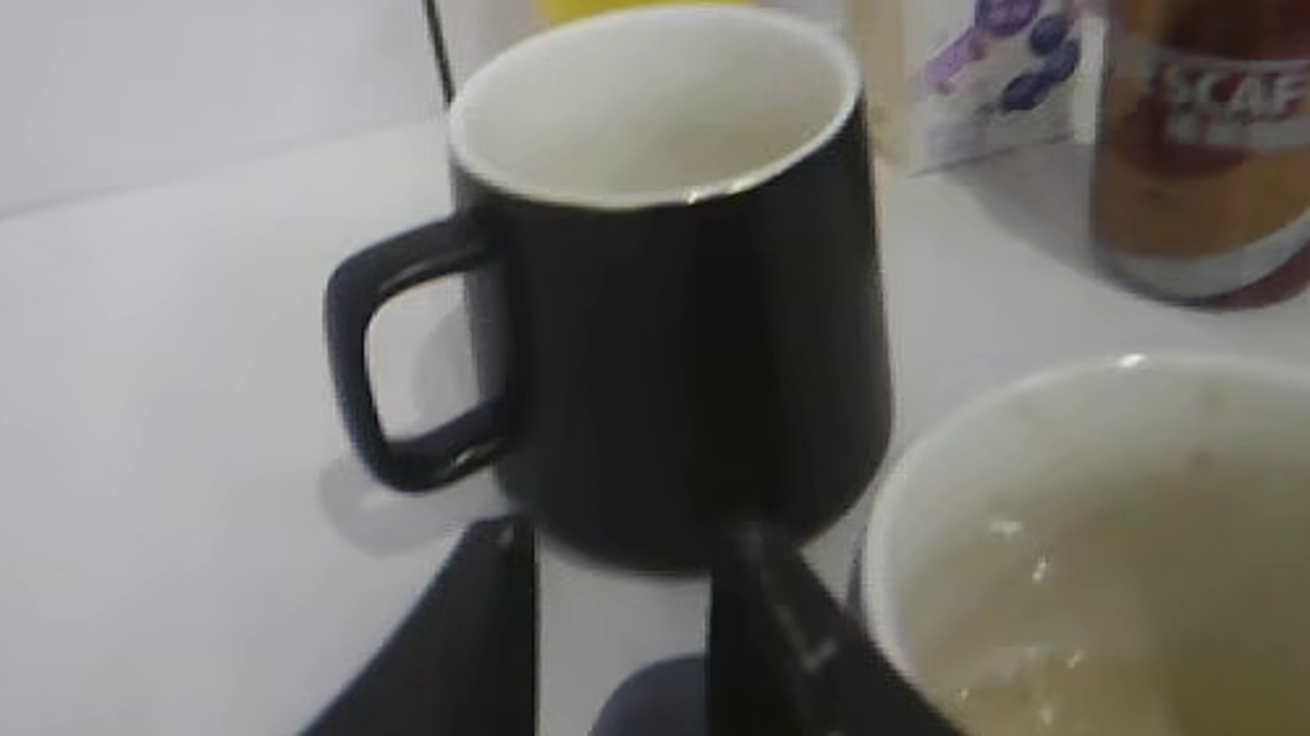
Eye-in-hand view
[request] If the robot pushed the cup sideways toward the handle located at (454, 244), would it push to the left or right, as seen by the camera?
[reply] Left.
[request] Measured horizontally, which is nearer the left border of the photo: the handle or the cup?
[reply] The handle.
